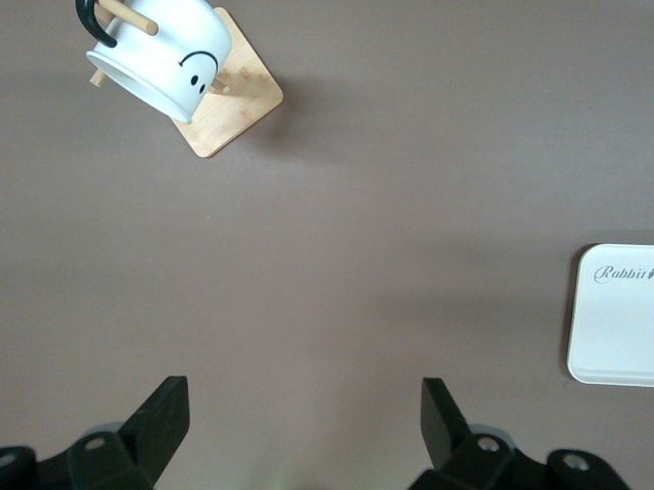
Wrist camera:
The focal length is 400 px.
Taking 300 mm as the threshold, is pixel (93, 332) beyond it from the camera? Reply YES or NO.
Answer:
YES.
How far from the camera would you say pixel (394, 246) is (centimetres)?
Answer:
61.2 cm.
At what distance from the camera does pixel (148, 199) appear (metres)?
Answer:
0.627 m.
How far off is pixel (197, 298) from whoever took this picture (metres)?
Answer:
0.645 m.
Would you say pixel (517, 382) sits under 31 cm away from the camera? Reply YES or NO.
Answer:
NO.
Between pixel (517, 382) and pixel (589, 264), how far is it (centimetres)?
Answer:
21.4 cm.
